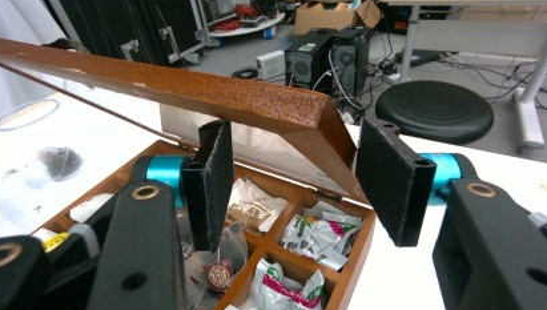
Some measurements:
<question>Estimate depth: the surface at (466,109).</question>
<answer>The depth is 31.3 inches.</answer>
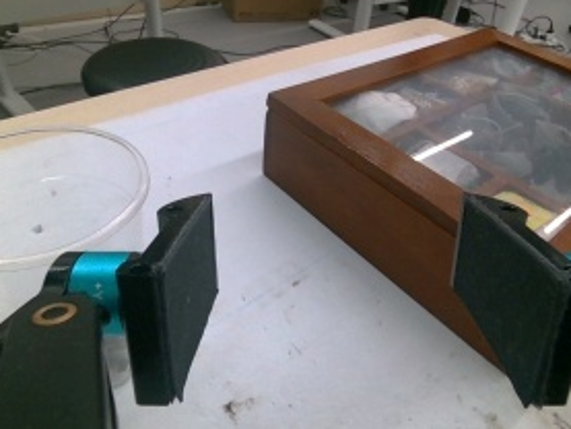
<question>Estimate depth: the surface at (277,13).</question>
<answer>The depth is 97.9 inches.</answer>
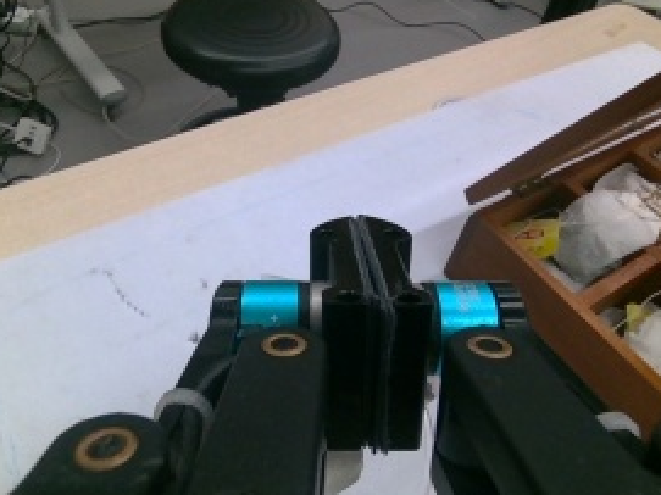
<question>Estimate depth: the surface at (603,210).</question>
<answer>The depth is 10.8 inches.</answer>
